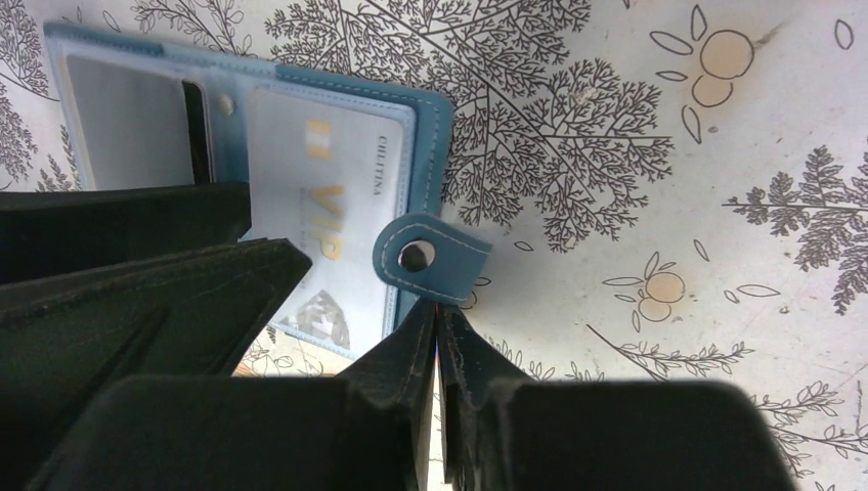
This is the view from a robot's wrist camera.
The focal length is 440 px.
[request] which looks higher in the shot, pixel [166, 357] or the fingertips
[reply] In the shot, the fingertips appear higher than pixel [166, 357].
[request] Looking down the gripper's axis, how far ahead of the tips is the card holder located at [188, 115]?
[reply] Close to 5.3 centimeters.
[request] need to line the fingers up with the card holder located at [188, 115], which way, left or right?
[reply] Left, no doubt.
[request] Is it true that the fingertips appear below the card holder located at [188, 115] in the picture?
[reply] Yes.
